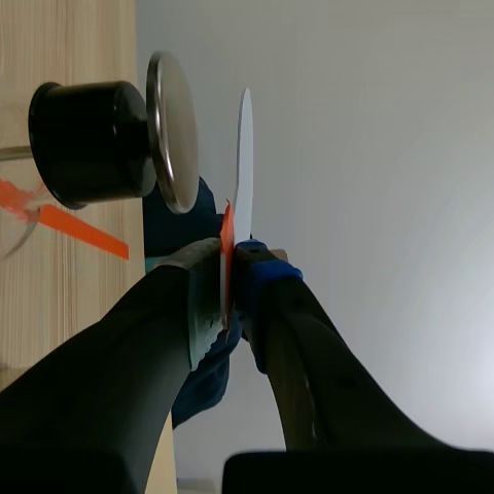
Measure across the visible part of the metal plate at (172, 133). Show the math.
Physical span ~ 4.8 cm
Opposite edges: (166, 53), (179, 213)
Apparent span = sqrt((179 - 166)**2 + (213 - 53)**2) = 161 px
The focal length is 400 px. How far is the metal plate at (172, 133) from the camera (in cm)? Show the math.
Distance = focal length * physical span / apparent span = 400 * 4.8 / 161 = 11.9 cm
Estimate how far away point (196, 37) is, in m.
0.892
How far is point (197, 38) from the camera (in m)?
0.893
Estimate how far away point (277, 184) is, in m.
1.089
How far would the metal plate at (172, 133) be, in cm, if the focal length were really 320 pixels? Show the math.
Distance = focal length * physical span / apparent span = 320 * 4.8 / 161 = 9.5 cm
